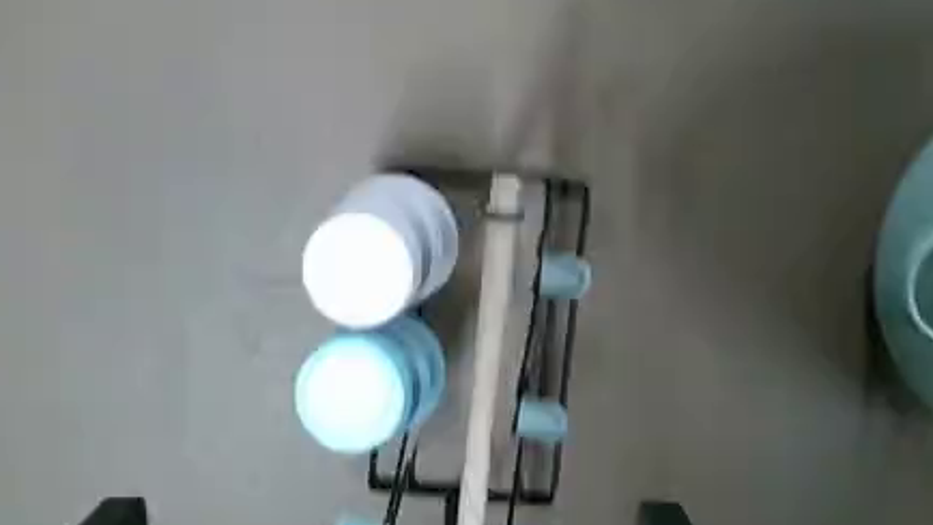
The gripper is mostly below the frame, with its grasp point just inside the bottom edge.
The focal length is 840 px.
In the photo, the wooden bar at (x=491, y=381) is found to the right of the gripper.
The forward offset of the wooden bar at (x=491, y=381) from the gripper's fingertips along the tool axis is 24 cm.
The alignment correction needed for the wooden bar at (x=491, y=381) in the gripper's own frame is 3 cm to the right and 5 cm down.
